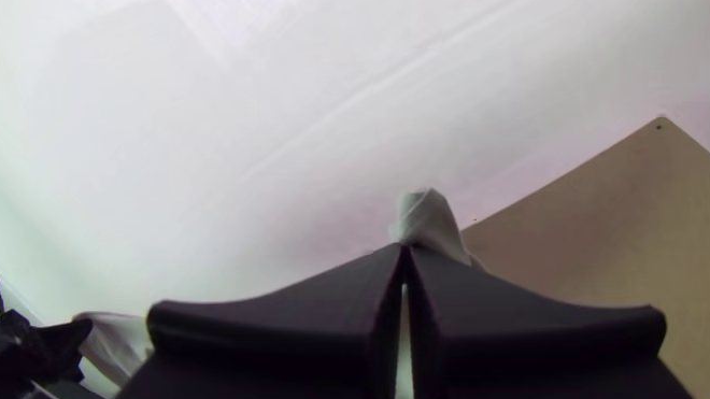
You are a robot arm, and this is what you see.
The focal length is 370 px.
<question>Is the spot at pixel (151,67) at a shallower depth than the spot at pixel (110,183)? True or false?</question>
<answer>true</answer>
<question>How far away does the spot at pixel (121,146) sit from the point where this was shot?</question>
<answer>46.6 centimetres</answer>
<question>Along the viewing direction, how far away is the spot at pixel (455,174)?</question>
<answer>46.4 centimetres</answer>
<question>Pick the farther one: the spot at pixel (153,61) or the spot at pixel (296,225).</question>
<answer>the spot at pixel (296,225)</answer>
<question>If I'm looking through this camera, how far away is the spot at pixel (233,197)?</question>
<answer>50.5 centimetres</answer>
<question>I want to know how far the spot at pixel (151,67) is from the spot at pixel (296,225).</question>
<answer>29.5 centimetres</answer>
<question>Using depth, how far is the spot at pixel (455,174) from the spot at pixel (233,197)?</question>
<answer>30.5 centimetres</answer>
